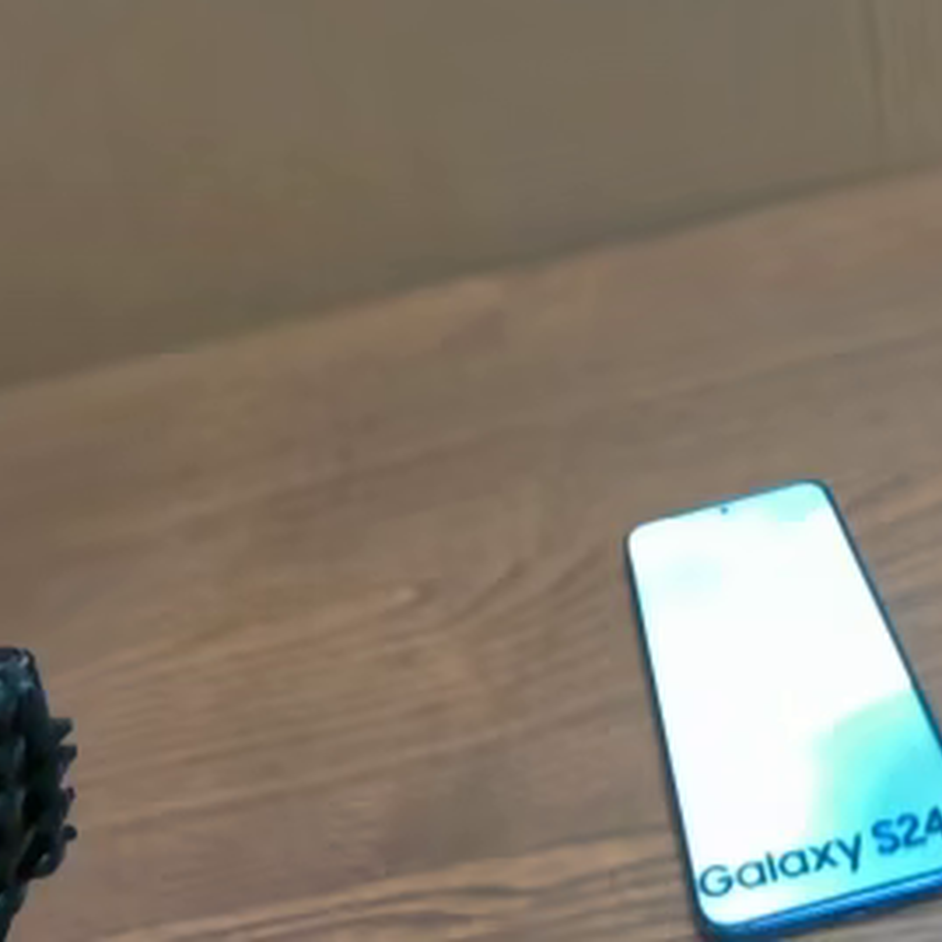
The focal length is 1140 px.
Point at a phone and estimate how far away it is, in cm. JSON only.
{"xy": [831, 821], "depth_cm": 29.6}
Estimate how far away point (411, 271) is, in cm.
67.3
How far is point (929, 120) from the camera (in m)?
0.633
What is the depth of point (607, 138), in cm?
63.3
